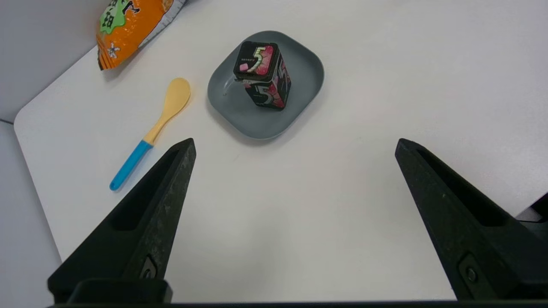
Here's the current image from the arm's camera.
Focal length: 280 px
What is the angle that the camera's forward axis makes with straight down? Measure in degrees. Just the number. 22
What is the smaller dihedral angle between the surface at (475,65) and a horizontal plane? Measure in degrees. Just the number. 0
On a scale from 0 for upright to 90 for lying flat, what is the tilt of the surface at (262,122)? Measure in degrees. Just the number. 89
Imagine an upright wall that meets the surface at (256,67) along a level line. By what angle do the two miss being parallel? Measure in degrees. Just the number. 89
